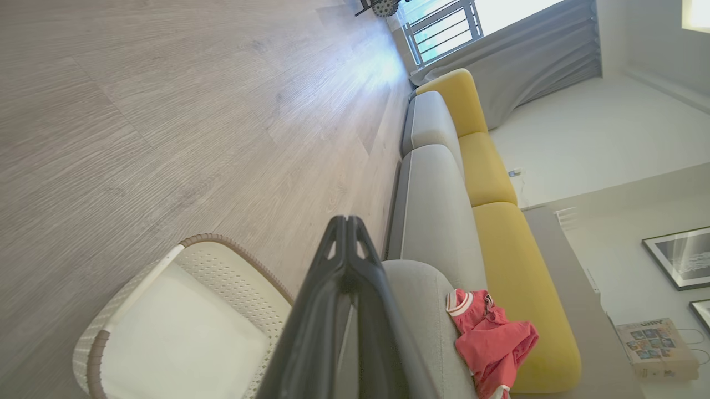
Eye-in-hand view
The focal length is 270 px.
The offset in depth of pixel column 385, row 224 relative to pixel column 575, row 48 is -5 feet.
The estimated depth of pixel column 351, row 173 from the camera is 4 feet.
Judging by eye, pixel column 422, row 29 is 11 feet from the camera.
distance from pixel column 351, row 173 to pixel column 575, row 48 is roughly 12 feet
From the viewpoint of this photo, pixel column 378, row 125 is 6 feet away.
